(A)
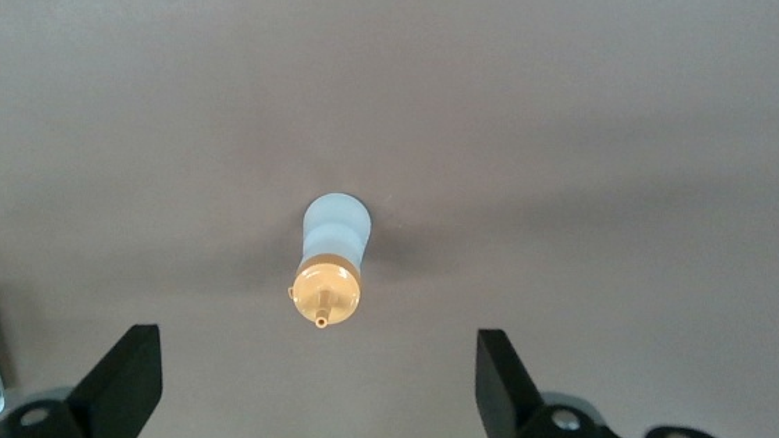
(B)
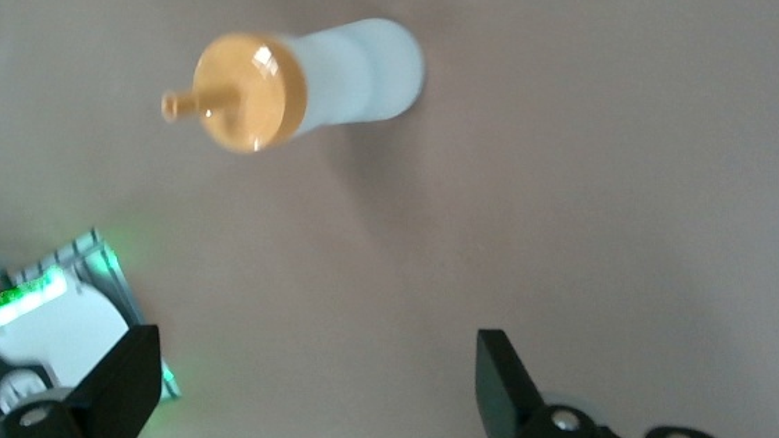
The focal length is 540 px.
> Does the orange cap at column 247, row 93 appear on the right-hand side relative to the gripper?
no
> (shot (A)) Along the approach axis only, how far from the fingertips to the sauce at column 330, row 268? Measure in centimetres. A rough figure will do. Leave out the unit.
25
